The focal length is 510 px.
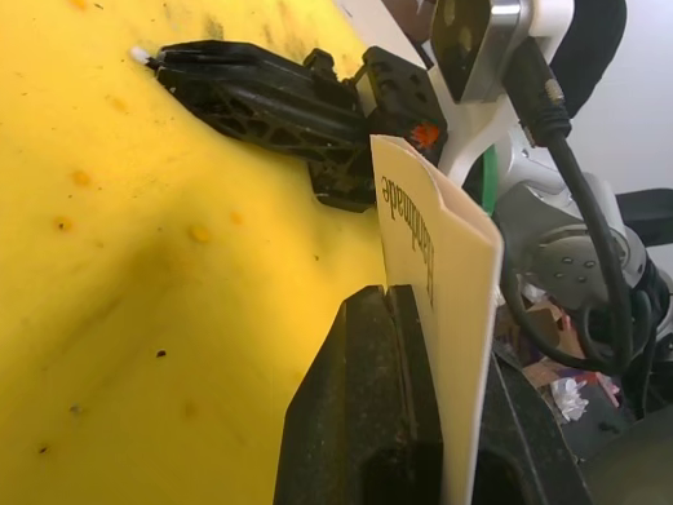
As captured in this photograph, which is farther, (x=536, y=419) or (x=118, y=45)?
(x=118, y=45)

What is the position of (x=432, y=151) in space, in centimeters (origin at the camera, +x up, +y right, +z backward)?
(4.0, 3.9, -20.4)

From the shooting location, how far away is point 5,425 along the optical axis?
9.0 cm

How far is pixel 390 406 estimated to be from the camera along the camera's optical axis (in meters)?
0.061

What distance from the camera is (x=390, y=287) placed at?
8.2 centimetres

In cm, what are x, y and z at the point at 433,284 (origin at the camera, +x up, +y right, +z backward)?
(-0.4, 1.3, -6.7)

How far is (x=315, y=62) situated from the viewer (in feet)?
0.708

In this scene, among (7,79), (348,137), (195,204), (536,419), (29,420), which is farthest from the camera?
(348,137)

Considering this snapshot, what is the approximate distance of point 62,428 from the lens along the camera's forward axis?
0.319 ft

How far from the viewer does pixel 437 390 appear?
2.42 inches

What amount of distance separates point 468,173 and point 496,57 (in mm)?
69

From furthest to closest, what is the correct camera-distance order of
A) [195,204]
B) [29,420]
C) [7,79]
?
1. [195,204]
2. [7,79]
3. [29,420]

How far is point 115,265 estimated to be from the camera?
0.123 metres

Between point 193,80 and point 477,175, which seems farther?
point 477,175

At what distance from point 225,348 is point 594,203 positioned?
11.8 cm

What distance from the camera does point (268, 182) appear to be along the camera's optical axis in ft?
0.624

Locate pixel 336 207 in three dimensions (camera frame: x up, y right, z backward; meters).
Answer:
(0.019, 0.000, -0.220)

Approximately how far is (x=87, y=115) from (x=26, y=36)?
24mm

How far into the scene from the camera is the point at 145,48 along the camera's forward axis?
0.171 metres

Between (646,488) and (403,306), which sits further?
(646,488)

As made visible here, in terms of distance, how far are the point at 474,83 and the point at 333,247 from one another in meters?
0.081

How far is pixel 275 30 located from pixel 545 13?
14.5 cm
